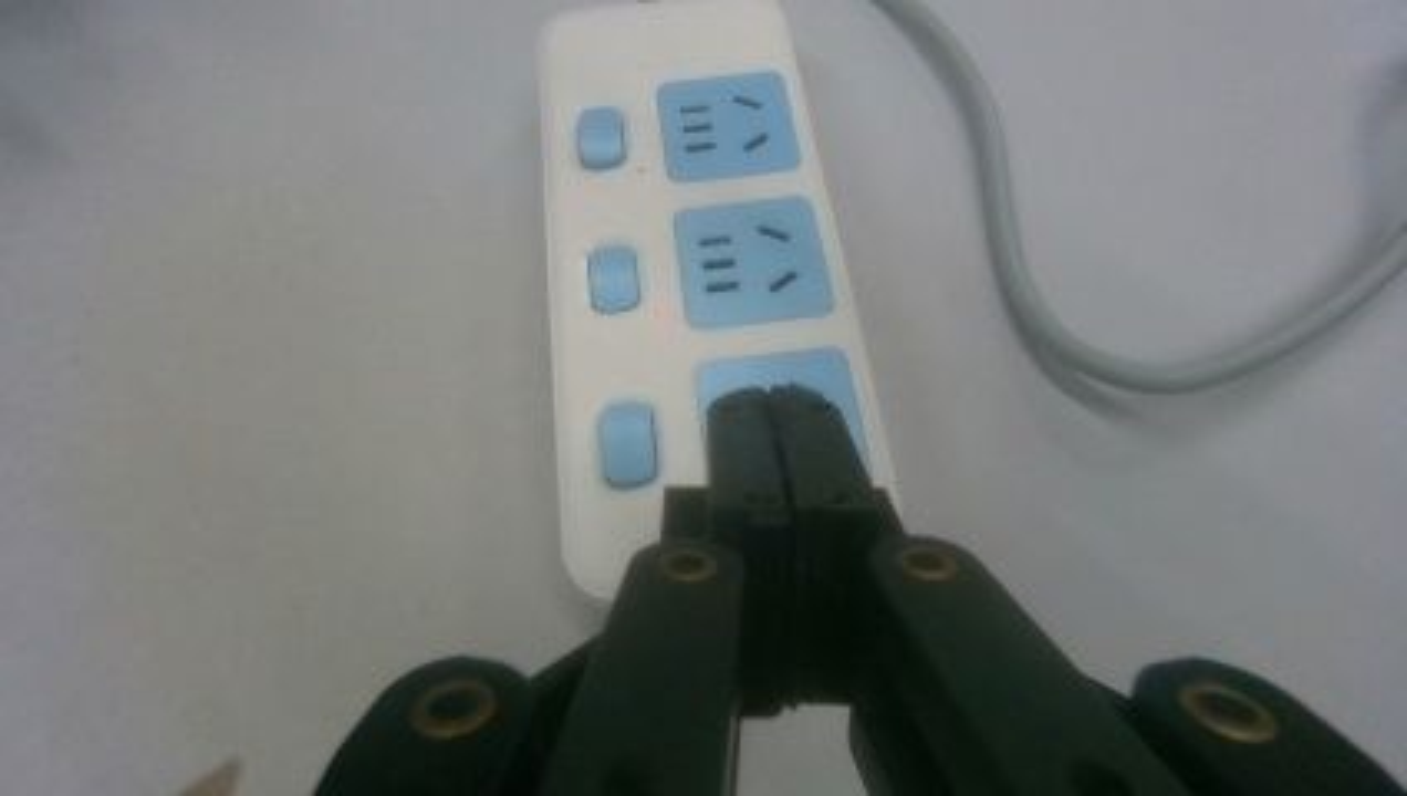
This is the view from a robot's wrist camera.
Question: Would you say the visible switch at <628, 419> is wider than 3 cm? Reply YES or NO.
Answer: NO.

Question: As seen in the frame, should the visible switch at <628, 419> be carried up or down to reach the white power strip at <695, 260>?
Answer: up

